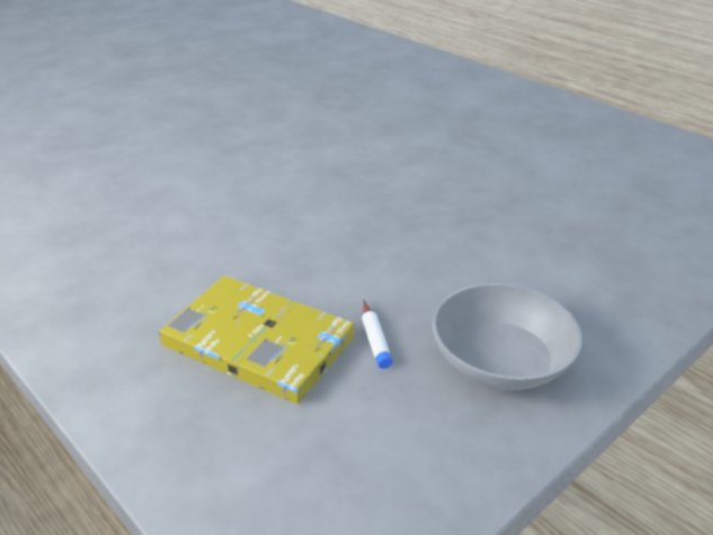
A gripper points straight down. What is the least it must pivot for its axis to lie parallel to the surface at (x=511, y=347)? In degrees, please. 90°
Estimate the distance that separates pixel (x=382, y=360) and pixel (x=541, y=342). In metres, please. 0.140 m
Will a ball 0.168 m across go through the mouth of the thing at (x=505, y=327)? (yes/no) no
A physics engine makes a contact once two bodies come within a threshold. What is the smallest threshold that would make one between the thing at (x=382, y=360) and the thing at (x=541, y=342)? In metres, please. 0.040 m
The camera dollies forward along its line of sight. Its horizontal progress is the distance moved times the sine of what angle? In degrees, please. 54°
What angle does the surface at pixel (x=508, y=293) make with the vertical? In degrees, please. 19°
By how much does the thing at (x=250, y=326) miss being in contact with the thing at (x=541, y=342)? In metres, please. 0.069 m
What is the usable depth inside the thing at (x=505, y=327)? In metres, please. 0.029 m
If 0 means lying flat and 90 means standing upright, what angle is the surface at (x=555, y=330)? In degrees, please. 56°
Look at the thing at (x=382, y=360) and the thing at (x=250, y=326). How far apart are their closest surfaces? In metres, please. 0.011 m
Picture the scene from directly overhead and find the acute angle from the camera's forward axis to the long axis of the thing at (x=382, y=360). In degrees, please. 12°
